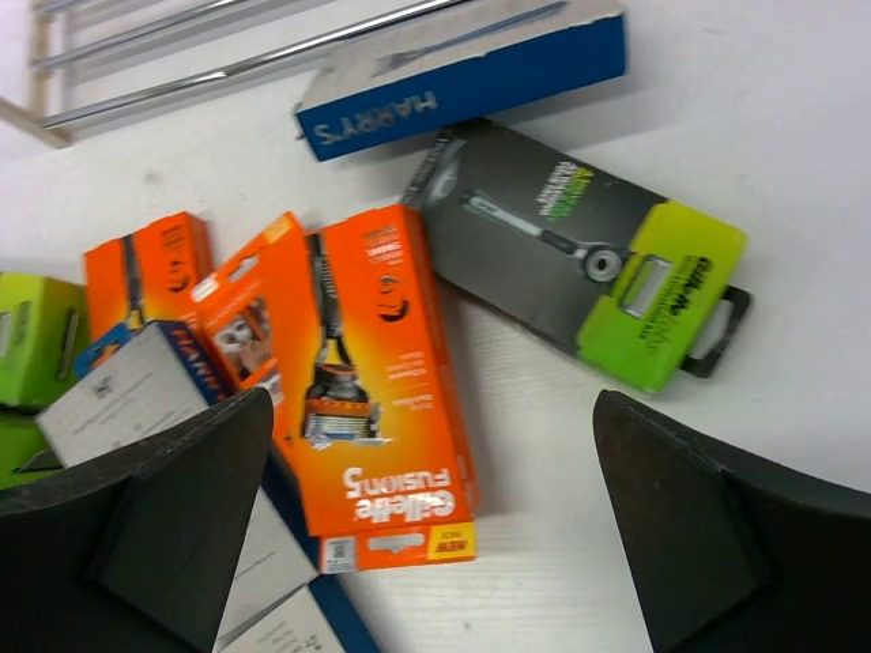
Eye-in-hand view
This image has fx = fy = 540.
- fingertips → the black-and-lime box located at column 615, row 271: 178 millimeters
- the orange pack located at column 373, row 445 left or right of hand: left
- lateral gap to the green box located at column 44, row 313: 287 millimeters left
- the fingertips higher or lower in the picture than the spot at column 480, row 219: lower
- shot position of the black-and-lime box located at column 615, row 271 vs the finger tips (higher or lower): higher
